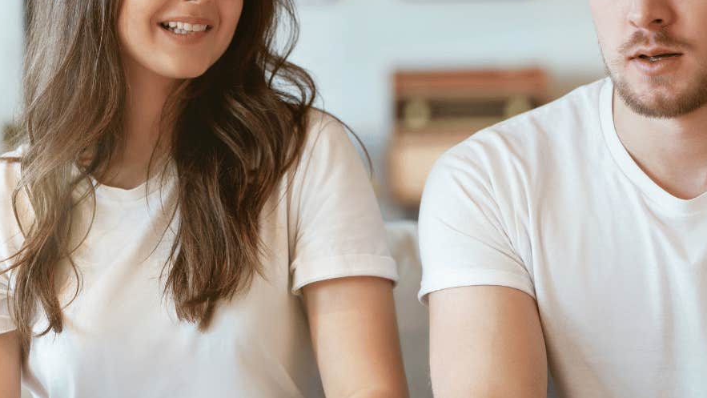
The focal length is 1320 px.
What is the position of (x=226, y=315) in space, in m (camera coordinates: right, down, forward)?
(-0.14, 0.13, 1.48)

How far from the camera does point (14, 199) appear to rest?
1.56 meters

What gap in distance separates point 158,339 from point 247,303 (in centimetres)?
11

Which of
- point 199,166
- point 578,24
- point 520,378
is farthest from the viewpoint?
point 578,24

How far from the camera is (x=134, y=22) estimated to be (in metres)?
1.53

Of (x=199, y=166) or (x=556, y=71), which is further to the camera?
(x=556, y=71)

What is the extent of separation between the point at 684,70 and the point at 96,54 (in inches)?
26.4

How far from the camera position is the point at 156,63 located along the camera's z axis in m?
1.53

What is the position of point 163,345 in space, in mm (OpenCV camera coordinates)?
(-212, 164, 1481)

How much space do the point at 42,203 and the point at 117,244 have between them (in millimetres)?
94

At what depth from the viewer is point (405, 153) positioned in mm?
5202

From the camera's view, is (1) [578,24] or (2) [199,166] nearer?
(2) [199,166]

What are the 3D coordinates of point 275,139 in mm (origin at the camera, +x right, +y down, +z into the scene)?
(-92, -70, 1571)

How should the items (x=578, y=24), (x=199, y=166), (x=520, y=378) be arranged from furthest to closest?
(x=578, y=24), (x=199, y=166), (x=520, y=378)

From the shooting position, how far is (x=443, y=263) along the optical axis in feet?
4.61

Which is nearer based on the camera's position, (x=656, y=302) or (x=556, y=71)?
(x=656, y=302)

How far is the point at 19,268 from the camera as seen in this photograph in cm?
149

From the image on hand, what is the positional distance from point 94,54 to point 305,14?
4044 mm

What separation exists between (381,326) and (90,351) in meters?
0.33

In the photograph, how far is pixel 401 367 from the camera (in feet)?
4.91

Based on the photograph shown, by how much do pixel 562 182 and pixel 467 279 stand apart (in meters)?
0.16

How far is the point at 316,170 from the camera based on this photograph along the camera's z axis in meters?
1.55

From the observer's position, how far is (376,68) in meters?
5.54
